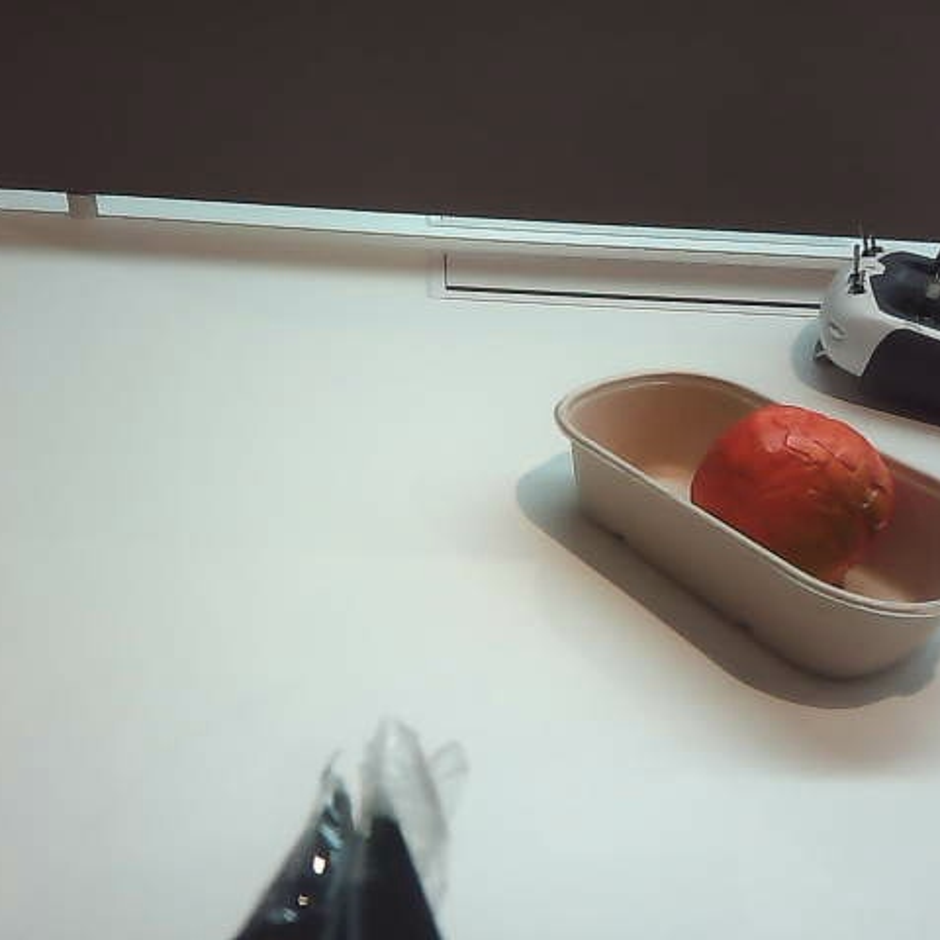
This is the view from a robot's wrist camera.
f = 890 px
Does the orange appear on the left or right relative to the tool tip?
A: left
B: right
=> B: right
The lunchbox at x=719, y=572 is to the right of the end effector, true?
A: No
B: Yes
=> B: Yes
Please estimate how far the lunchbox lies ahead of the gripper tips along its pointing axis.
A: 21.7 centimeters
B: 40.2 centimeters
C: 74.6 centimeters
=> A: 21.7 centimeters
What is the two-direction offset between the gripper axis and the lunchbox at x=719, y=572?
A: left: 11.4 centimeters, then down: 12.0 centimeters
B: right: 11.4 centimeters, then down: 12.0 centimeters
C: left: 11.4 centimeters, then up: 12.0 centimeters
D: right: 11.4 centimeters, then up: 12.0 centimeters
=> B: right: 11.4 centimeters, then down: 12.0 centimeters
